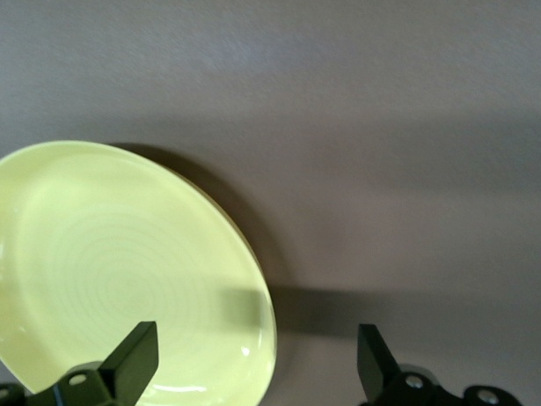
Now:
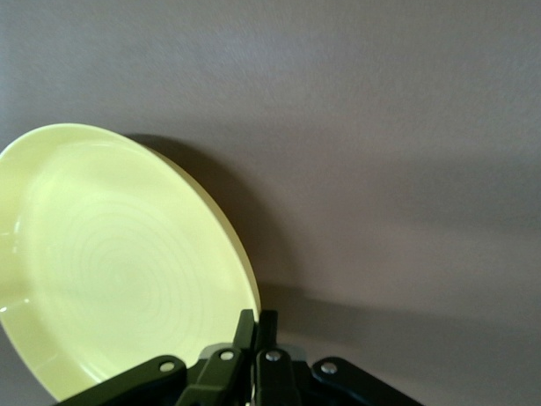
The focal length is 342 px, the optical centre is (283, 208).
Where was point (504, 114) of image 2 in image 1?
[447, 56]
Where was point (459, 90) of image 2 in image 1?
[400, 36]
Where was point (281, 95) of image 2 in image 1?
[221, 61]
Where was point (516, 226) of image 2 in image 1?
[471, 171]
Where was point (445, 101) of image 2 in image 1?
[387, 49]
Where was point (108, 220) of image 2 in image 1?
[63, 213]
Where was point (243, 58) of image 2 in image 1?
[177, 25]
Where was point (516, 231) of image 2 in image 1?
[471, 176]
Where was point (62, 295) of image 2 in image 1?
[27, 297]
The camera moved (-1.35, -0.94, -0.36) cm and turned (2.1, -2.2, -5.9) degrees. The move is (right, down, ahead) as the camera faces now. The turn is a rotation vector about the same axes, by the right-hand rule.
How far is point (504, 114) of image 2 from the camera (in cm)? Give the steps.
In image 1: (447, 56)
Lens distortion: small
Corrected for the turn = (447, 56) rotated by (-2.1, 2.2, 5.9) degrees = (475, 86)
Disparity in x = 475 - 504 = -29 px
Pixels from centre = 475 - 283 = 192 px
Depth = (focal length * move right - pixels from centre * move ahead) / disparity = (342 * (-1.35) - 192 * (-0.36)) / (-29) = (-461.7 - (-69.12)) / (-29) = -392.58 / (-29) = 13.5 cm
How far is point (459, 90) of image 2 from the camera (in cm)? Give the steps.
In image 1: (400, 36)
Lens distortion: small
Corrected for the turn = (400, 36) rotated by (-2.1, 2.2, 5.9) degrees = (429, 62)
Disparity in x = 429 - 459 = -30 px
Pixels from centre = 429 - 283 = 146 px
Depth = (focal length * move right - pixels from centre * move ahead) / disparity = (342 * (-1.35) - 146 * (-0.36)) / (-30) = (-461.7 - (-52.56)) / (-30) = -409.14 / (-30) = 13.6 cm
